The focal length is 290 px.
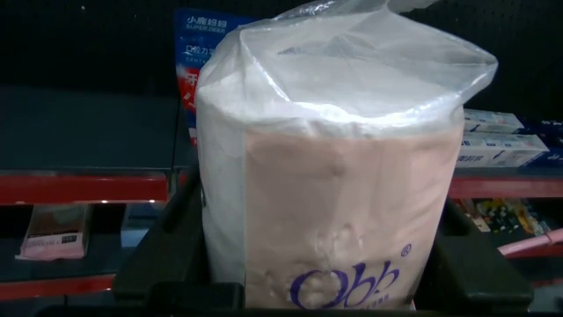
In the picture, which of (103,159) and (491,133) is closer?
(103,159)

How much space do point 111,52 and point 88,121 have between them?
158 mm

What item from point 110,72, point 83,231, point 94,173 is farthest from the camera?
point 83,231

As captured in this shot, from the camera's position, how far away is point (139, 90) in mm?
463

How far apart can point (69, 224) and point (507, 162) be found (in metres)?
0.919

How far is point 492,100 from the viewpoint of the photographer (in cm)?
74.2

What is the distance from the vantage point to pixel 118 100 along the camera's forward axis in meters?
0.441

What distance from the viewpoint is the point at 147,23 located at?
1.639 feet

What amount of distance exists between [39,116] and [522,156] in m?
0.767

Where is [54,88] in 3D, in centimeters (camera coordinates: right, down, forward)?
(-32.8, -10.4, 43.1)

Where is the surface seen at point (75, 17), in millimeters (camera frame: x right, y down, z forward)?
(-328, -231, 475)

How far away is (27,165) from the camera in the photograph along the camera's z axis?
1.133ft

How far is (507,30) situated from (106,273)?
106.0 centimetres

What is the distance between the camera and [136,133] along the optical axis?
0.408 meters

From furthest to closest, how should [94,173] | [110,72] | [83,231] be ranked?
[83,231]
[110,72]
[94,173]

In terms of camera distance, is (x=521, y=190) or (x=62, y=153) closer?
(x=62, y=153)

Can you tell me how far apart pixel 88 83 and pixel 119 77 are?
4.4cm

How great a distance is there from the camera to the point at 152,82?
480 millimetres

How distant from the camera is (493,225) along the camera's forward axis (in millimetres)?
978

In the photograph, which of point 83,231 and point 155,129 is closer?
point 155,129

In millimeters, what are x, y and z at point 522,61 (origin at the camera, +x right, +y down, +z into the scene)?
(590, -235, 694)

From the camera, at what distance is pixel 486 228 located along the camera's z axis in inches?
37.97

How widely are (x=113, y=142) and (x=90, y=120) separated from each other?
55 millimetres
